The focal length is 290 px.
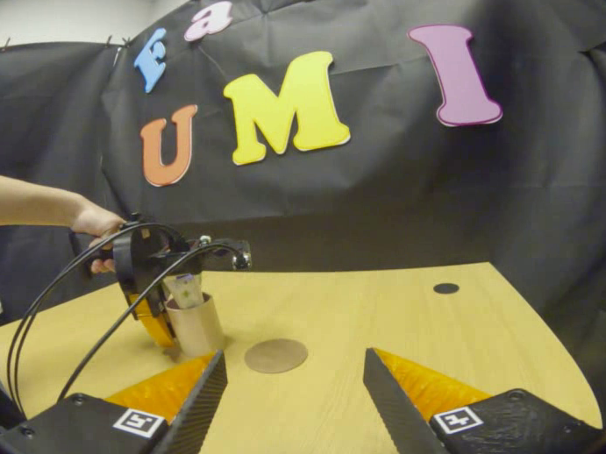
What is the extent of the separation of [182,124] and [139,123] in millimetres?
308

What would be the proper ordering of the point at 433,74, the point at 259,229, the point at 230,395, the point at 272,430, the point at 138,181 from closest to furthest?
the point at 272,430 < the point at 230,395 < the point at 433,74 < the point at 259,229 < the point at 138,181

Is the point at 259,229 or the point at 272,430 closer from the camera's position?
the point at 272,430

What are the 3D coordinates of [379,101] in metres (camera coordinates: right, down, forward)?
(0.175, -0.325, 0.566)

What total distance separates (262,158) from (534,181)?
2.264 feet

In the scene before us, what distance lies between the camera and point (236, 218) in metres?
0.792

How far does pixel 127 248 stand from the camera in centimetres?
27.8

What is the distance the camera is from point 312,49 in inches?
24.37

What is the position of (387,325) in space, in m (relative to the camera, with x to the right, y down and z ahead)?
(0.133, 0.175, 0.403)

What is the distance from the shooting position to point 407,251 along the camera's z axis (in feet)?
2.075

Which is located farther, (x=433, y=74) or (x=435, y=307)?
(x=433, y=74)

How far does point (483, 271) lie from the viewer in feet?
1.709

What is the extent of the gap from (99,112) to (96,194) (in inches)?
19.42

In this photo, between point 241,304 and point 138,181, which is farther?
point 138,181

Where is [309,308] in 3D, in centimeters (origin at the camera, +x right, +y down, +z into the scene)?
(1.2, 17.6, 51.8)

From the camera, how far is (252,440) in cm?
19.6

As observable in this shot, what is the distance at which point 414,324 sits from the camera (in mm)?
387

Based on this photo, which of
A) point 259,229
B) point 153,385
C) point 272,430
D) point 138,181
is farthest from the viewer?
point 138,181

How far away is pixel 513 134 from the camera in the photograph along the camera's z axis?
0.462m

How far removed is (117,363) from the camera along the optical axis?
0.338 meters

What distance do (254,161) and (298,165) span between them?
0.449ft

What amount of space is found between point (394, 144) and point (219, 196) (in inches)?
20.42

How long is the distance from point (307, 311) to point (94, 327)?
501 millimetres
